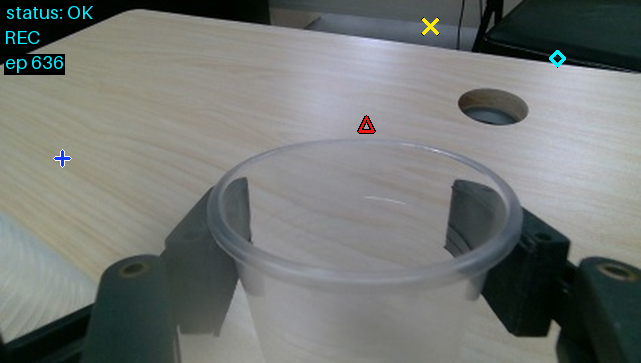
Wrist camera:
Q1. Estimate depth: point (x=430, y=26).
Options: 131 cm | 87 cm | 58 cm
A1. 131 cm

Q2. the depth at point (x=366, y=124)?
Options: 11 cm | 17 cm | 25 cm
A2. 25 cm

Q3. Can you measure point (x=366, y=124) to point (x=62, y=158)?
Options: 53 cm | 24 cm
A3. 24 cm

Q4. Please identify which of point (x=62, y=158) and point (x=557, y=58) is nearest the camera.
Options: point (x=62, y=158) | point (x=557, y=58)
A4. point (x=62, y=158)

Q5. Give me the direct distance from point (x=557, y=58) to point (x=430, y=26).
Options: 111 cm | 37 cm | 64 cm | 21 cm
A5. 64 cm

